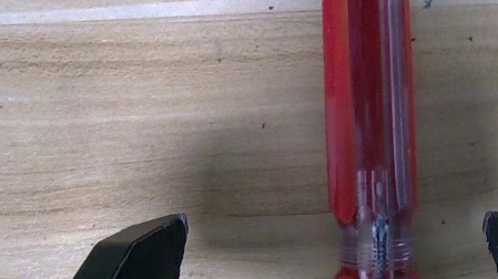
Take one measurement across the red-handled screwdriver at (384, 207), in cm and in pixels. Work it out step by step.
Actual span ≈ 2.0 cm
Edges: (331, 209), (413, 206)
Span in pixels = √((413 - 331)² + (209 - 206)²) = 82 px
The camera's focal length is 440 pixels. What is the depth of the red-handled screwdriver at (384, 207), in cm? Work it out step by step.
Depth = focal length × actual span / span in pixels = 440 × 2.0 / 82 = 10.7 cm
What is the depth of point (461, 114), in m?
0.12
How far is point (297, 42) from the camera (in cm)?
12.2
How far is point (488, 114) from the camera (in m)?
0.12
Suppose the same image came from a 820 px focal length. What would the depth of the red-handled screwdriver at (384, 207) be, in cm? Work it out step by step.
Depth = focal length × actual span / span in pixels = 820 × 2.0 / 82 = 20.0 cm
